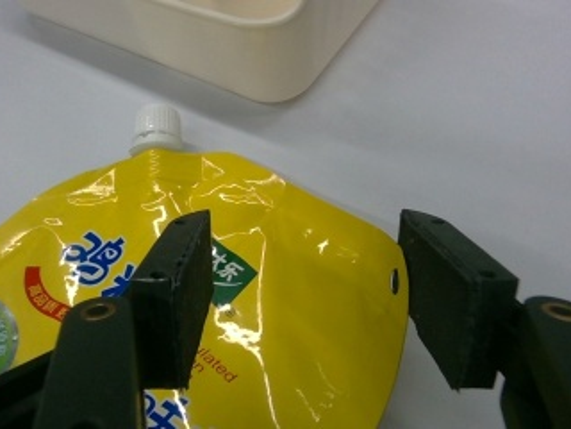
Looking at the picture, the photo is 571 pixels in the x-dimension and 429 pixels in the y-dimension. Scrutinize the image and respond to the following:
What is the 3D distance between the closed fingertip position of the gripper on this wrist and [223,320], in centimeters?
4.3

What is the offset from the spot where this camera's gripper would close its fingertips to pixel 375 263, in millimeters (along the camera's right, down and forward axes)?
(21, 8, 1)

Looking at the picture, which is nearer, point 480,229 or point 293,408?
point 293,408

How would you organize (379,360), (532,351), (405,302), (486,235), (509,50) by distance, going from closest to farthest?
(532,351) → (405,302) → (379,360) → (486,235) → (509,50)

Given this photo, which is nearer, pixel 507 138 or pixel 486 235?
pixel 486 235

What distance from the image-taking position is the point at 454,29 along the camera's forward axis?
0.21m

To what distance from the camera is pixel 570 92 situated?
0.18 m

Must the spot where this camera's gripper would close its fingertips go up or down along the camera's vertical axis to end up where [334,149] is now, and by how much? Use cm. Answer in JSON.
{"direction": "up", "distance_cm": 3.5}

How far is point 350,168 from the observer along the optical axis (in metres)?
0.17

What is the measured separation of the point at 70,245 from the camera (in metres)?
0.14

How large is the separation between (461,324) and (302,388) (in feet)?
0.20

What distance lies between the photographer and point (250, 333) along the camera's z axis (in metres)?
0.13

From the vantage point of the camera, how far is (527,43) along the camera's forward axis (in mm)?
198

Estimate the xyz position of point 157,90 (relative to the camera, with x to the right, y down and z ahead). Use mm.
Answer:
(-67, -65, 200)

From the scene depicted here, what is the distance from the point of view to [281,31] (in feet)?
0.47

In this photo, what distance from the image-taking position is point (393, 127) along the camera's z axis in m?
0.18

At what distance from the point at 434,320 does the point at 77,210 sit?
13.6 cm

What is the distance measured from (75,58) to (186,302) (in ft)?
0.68

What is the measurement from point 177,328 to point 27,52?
0.777 feet

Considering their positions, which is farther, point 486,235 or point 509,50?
point 509,50

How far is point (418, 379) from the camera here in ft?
0.40

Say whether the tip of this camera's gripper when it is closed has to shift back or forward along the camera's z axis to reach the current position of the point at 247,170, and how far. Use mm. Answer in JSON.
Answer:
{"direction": "forward", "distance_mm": 47}

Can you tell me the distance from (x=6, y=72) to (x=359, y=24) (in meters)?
0.20

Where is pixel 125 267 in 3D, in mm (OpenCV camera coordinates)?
(-59, 19, 141)

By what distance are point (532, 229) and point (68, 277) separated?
0.17 meters

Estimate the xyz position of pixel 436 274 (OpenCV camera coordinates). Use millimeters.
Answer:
(31, 13, 82)

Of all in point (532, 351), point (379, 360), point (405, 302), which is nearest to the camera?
point (532, 351)
